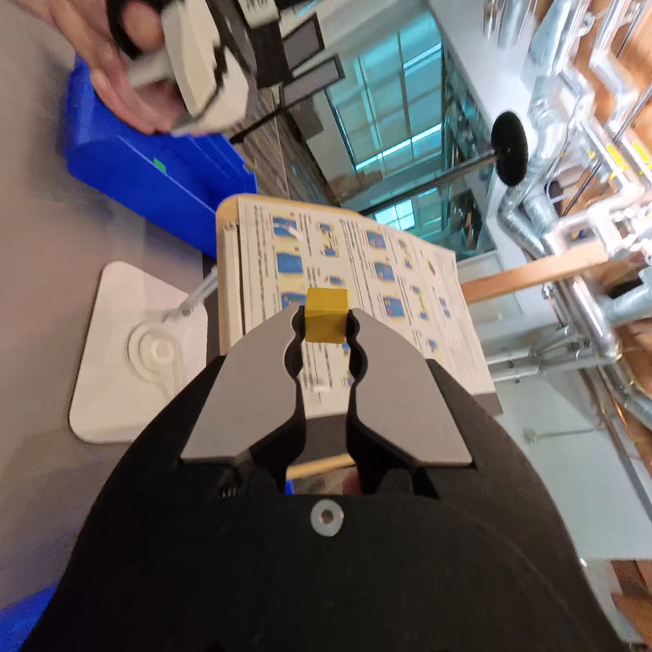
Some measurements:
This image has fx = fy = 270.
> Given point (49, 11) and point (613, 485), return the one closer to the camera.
point (49, 11)
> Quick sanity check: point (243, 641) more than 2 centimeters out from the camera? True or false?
true
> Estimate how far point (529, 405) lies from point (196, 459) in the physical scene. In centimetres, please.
474.8 centimeters
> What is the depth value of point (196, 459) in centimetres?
6.3 centimeters
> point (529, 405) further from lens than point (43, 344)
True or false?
true
